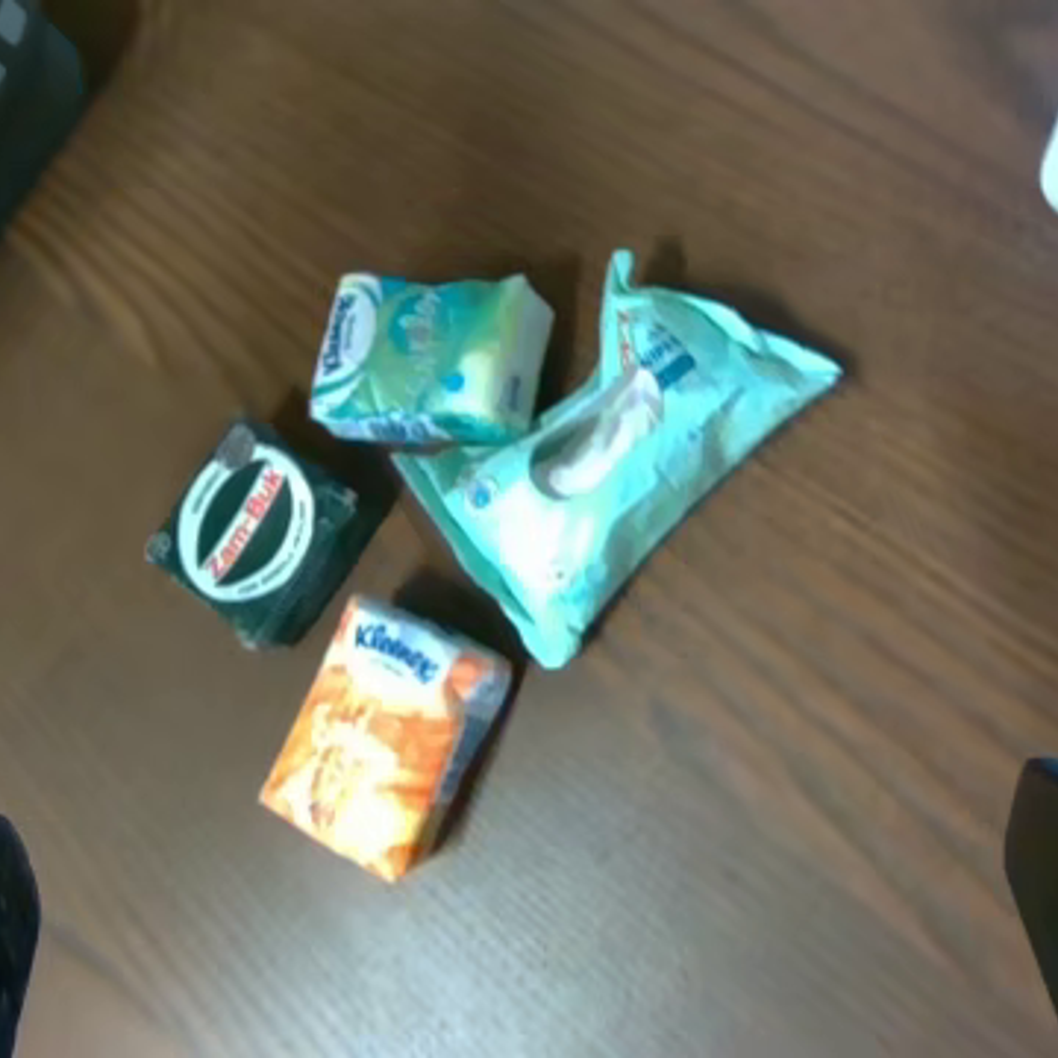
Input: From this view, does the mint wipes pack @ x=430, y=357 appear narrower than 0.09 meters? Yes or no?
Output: yes
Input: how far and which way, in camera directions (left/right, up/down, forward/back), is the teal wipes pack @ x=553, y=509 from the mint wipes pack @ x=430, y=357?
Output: right: 0.038 meters; down: 0.050 meters; back: 0.029 meters
